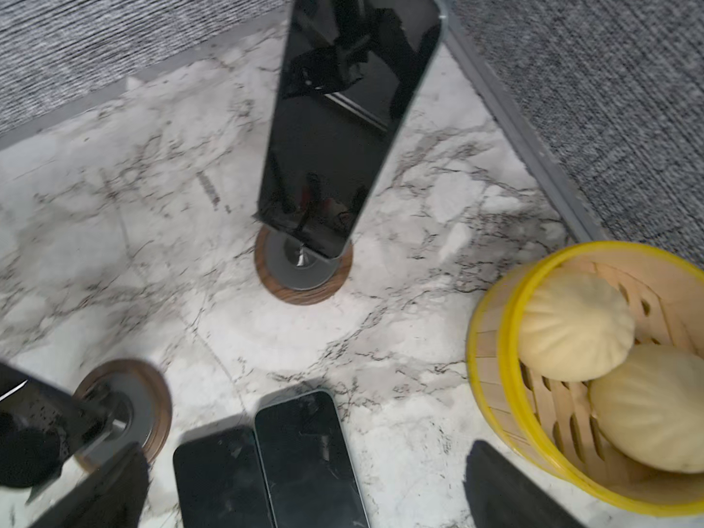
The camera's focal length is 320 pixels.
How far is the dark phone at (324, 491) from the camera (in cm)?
25.0
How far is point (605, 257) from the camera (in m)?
0.236
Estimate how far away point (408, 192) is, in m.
0.314
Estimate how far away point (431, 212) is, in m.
0.308
